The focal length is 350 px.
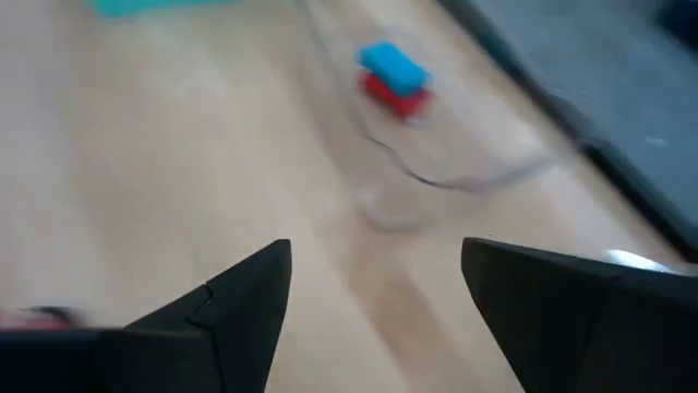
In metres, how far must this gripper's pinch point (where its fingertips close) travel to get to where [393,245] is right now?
0.185

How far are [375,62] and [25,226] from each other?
12.02 inches

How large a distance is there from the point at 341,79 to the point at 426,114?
9.4cm

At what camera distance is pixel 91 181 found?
0.888ft

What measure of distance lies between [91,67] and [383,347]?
347 mm

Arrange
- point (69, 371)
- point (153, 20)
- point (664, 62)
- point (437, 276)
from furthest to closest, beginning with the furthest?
point (664, 62), point (153, 20), point (437, 276), point (69, 371)

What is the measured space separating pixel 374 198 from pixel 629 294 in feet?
0.829

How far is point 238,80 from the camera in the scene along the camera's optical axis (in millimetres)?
338

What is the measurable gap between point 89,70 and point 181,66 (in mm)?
77

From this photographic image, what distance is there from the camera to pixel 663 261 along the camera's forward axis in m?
0.329

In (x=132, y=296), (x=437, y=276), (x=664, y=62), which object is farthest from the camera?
(x=664, y=62)

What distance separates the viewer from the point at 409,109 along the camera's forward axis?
33.5 cm

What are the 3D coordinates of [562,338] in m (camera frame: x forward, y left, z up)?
(0.065, -0.040, -0.027)

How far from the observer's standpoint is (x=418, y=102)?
0.337 metres

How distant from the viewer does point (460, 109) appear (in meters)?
0.371

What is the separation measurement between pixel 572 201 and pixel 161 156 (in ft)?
1.237

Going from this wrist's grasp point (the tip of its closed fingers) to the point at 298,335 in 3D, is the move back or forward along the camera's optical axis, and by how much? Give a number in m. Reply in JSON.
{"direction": "forward", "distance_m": 0.140}

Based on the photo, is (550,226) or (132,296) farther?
(550,226)

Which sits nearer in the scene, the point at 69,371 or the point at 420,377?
the point at 69,371

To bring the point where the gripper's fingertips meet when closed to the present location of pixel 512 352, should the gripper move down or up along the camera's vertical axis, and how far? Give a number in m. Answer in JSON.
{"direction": "down", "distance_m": 0.019}

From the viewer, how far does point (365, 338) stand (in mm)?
256

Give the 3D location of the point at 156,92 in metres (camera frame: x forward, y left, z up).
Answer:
(0.316, 0.171, 0.092)

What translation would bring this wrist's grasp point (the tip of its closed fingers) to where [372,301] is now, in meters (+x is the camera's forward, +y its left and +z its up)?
(0.159, -0.008, -0.063)

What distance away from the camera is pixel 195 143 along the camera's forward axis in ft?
0.987

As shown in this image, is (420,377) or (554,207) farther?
(554,207)

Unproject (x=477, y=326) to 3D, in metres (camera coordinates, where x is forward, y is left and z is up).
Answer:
(0.273, -0.101, -0.103)

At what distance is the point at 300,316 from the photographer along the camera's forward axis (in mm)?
255
